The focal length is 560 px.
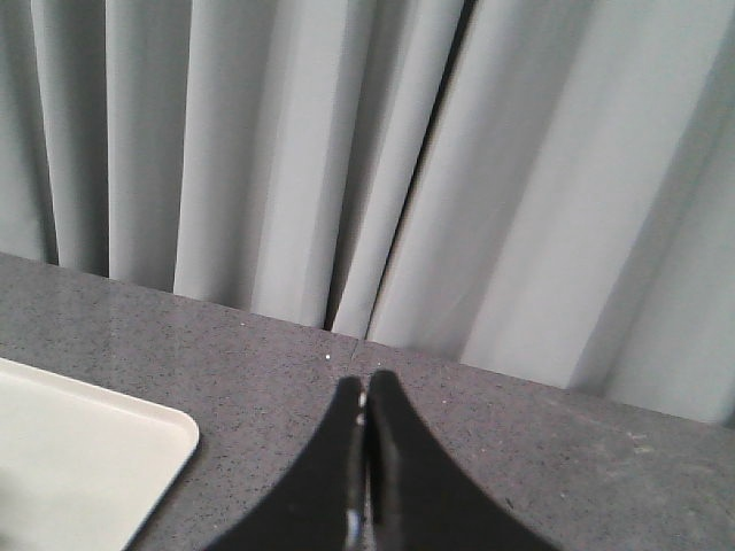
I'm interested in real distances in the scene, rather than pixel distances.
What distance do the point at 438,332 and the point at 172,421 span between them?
326 millimetres

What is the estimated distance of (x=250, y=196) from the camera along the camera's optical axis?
659 millimetres

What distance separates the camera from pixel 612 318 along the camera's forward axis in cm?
62.8

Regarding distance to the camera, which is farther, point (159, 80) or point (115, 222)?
point (115, 222)

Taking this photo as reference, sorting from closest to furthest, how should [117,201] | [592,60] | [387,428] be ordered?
[387,428], [592,60], [117,201]

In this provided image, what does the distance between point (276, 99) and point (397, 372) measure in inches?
12.66

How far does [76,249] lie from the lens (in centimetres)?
69.8

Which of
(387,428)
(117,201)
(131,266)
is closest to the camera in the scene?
(387,428)

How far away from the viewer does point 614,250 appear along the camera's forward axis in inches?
23.04

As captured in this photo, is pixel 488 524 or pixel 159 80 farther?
pixel 159 80

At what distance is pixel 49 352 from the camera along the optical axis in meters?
0.55

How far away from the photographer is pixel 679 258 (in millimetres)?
617

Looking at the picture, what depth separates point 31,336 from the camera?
564 millimetres

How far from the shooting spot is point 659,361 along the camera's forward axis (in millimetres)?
663

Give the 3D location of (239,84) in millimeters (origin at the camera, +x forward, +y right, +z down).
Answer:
(592, -130, -185)

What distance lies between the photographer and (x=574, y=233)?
602 mm

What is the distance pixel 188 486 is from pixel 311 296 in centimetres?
26.9

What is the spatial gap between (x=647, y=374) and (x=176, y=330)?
546 millimetres

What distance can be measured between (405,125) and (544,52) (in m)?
0.15

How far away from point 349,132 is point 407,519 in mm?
546

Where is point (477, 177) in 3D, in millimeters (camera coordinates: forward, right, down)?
(587, 117, -88)

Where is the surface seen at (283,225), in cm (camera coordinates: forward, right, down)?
(64.1, -9.2, -4.2)

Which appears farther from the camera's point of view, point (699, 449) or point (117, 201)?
point (117, 201)
